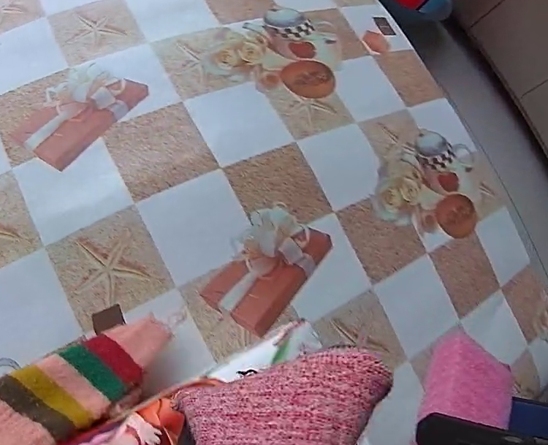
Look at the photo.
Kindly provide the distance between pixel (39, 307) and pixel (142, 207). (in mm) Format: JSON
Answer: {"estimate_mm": 92}
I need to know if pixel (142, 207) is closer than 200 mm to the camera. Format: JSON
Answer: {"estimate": false}
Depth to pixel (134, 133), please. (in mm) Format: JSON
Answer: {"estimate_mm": 304}
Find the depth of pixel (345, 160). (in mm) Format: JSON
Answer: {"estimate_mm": 358}
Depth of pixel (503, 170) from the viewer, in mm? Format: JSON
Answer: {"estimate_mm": 1280}
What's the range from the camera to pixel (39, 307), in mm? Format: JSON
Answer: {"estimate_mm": 244}
